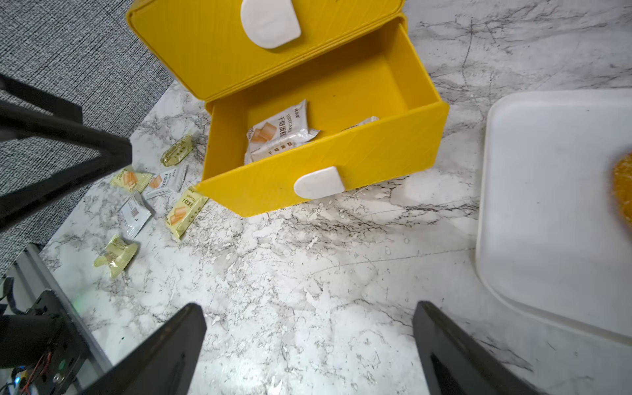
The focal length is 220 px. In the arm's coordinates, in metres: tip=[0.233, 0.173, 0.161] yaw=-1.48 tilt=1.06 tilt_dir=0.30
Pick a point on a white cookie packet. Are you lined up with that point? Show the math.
White cookie packet: pixel (279, 133)
Where the gripper would land if lowered vertically: (362, 331)
Error right in the picture ≈ -0.052 m
Error up in the picture ≈ 0.168 m
Picture right, in the arm's axes = (cos(yaw), sin(yaw)) = (cos(-1.48), sin(-1.48)) = (0.091, -0.996)
Picture up, in the arm's axes = (-sin(yaw), cos(yaw)) = (0.996, 0.091)
Move = error right * picture right + error up * picture up = -0.052 * (0.091, -0.996) + 0.168 * (0.996, 0.091) = (0.163, 0.067) m
Goal = tip + move = (0.233, 0.173) + (0.163, 0.067) = (0.396, 0.240) m
Distance to move = sqrt(0.163^2 + 0.067^2) = 0.176 m
Lined up (within 0.02 m)? 0.176 >= 0.02, so no
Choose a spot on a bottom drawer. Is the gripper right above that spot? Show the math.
Bottom drawer: pixel (389, 73)
Where the gripper would land if lowered vertically: (362, 331)
Error right in the picture ≈ 0.068 m
Error up in the picture ≈ 0.207 m
Picture right, in the arm's axes = (cos(yaw), sin(yaw)) = (cos(-1.48), sin(-1.48)) = (0.091, -0.996)
Picture up, in the arm's axes = (-sin(yaw), cos(yaw)) = (0.996, 0.091)
Move = error right * picture right + error up * picture up = 0.068 * (0.091, -0.996) + 0.207 * (0.996, 0.091) = (0.212, -0.049) m
Goal = tip + move = (0.233, 0.173) + (0.212, -0.049) = (0.445, 0.124) m
Distance to move = sqrt(0.212^2 + (-0.049)^2) = 0.218 m
Lined up (within 0.02 m)? 0.218 >= 0.02, so no
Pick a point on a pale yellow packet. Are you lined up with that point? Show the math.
Pale yellow packet: pixel (192, 200)
Where the gripper would land if lowered vertically: (362, 331)
Error right in the picture ≈ -0.259 m
Error up in the picture ≈ 0.176 m
Picture right, in the arm's axes = (cos(yaw), sin(yaw)) = (cos(-1.48), sin(-1.48)) = (0.091, -0.996)
Picture up, in the arm's axes = (-sin(yaw), cos(yaw)) = (0.996, 0.091)
Move = error right * picture right + error up * picture up = -0.259 * (0.091, -0.996) + 0.176 * (0.996, 0.091) = (0.152, 0.274) m
Goal = tip + move = (0.233, 0.173) + (0.152, 0.274) = (0.385, 0.447) m
Distance to move = sqrt(0.152^2 + 0.274^2) = 0.313 m
Lined up (within 0.02 m)? 0.313 >= 0.02, so no
